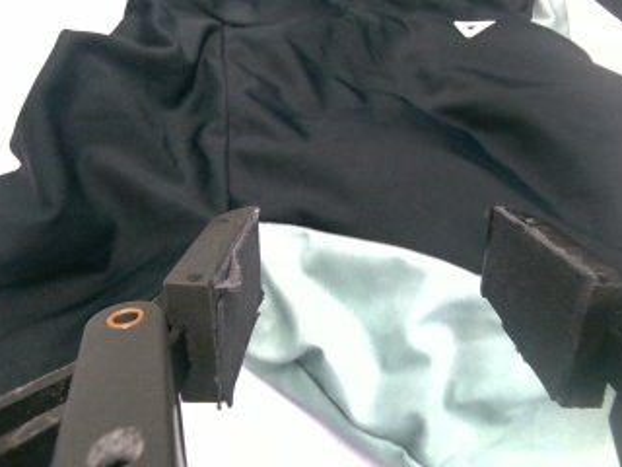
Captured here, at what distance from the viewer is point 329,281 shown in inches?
6.08

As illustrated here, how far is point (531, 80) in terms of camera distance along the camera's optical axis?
0.225 meters

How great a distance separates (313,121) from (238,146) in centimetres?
4.0

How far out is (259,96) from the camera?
0.209m

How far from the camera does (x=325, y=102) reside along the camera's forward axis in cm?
21.5

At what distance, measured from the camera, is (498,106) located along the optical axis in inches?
8.57

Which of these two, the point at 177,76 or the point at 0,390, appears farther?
the point at 177,76

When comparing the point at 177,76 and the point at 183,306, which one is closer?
the point at 183,306

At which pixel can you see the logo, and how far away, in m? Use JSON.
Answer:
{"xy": [473, 28], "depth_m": 0.272}

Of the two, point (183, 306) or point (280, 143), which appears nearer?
point (183, 306)

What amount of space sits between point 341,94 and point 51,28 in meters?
0.145

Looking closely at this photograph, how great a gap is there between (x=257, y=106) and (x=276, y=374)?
125mm

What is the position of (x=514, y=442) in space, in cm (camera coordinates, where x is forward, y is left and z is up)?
(16.0, -7.9, -8.2)

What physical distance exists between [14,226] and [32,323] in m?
0.032

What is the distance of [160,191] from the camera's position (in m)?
0.173

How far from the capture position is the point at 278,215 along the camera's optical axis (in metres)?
0.179

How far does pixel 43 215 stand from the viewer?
0.143 metres

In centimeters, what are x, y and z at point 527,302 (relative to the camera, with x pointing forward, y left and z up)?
(8.6, -4.5, -1.4)
